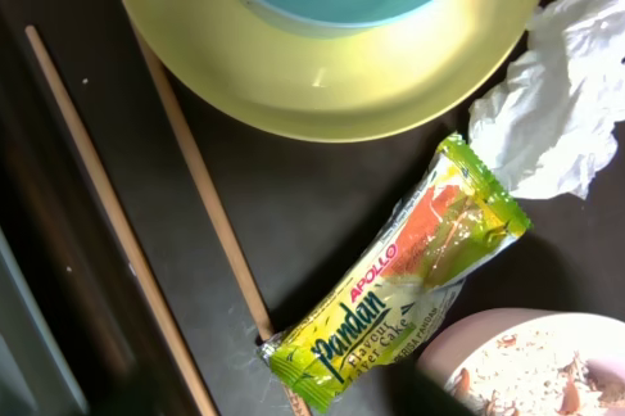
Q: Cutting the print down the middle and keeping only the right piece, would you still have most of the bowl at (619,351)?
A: yes
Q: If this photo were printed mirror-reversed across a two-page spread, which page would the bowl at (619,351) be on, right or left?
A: left
